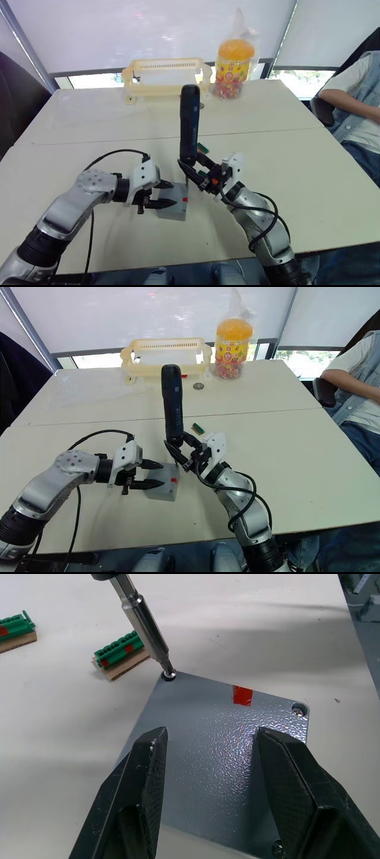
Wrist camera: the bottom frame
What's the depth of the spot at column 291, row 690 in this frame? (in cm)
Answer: About 18.4 centimeters from the camera.
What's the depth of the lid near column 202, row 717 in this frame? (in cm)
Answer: About 10.4 centimeters from the camera.
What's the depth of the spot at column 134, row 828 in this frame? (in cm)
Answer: About 6.1 centimeters from the camera.
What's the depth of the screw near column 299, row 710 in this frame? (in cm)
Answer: About 11.3 centimeters from the camera.
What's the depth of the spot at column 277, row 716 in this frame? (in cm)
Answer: About 11.1 centimeters from the camera.
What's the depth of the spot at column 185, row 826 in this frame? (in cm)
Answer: About 9.0 centimeters from the camera.
